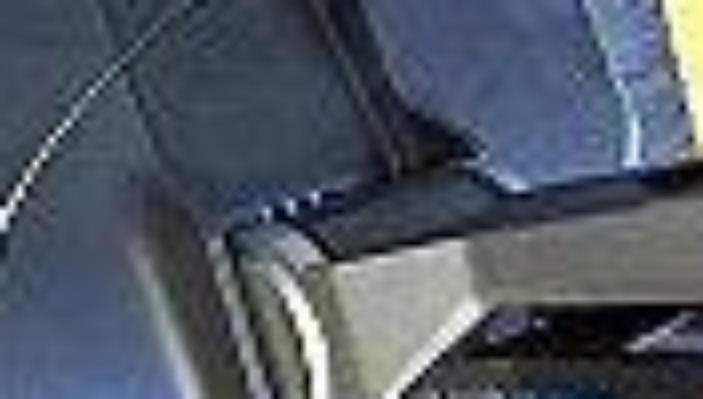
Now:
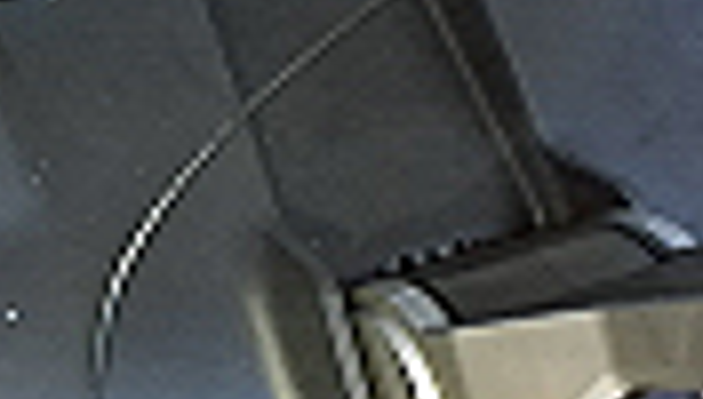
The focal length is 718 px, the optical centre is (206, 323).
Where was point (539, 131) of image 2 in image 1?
[395, 87]
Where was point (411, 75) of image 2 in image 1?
[271, 34]
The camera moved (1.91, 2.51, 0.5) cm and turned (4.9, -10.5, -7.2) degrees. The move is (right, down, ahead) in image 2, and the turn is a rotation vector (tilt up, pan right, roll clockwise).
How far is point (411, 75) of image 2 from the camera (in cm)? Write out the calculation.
Match in image 1: (271, 34)
Lens distortion: small
With the camera's turn undone = (271, 34) rotated by (-4.9, 10.5, 7.2) degrees = (436, 112)
Shift in y = 112 - 75 = 37 px
Pixels from centre = 112 - 323 = -211 px
Depth = (focal length * move down - pixels from centre * move ahead) / shift = (718 * 2.51 - (-211) * 0.5) / 37 = (1802.18 - (-105.5)) / 37 = 1907.68 / 37 = 51.6 cm
